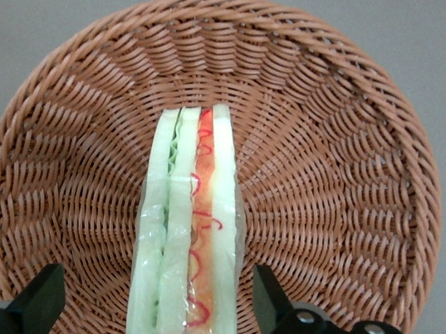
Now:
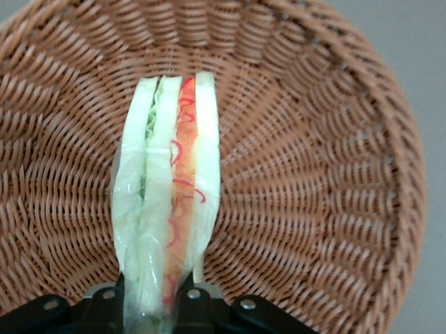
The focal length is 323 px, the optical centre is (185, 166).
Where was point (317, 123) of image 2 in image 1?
[337, 145]
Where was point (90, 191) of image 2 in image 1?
[121, 209]
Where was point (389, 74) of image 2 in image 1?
[407, 107]
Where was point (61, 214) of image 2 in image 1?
[93, 229]
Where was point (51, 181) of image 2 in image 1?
[83, 198]
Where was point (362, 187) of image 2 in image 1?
[379, 208]
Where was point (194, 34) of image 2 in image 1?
[222, 62]
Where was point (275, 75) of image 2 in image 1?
[297, 101]
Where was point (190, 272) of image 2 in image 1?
moved
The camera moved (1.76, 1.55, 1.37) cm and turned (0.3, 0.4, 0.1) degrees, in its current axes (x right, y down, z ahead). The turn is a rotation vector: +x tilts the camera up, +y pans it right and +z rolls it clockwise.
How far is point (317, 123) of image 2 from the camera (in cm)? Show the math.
Match in image 1: (337, 145)
Lens distortion: small
With the camera's turn undone = (337, 145) rotated by (-0.3, -0.4, -0.1) degrees = (334, 147)
Disparity in y = 147 − 123 = 24 px
Pixels from centre = 147 − 166 = -19 px
Depth = (focal length × move down − pixels from centre × move ahead) ÷ disparity = (323 × 1.55 − (-19) × 1.37) ÷ 24 = (500.65 − (-26.03)) ÷ 24 = 526.68 ÷ 24 = 21.9 cm
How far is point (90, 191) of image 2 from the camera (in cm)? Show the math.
Match in image 1: (121, 209)
Lens distortion: small
With the camera's turn undone = (121, 209) rotated by (-0.3, -0.4, -0.1) degrees = (119, 211)
Disparity in x = 119 − 90 = 29 px
Pixels from centre = 119 − 185 = -66 px
Depth = (focal length × move right − pixels from centre × move ahead) ÷ disparity = (323 × 1.76 − (-66) × 1.37) ÷ 29 = (568.48 − (-90.42)) ÷ 29 = 658.9 ÷ 29 = 22.7 cm
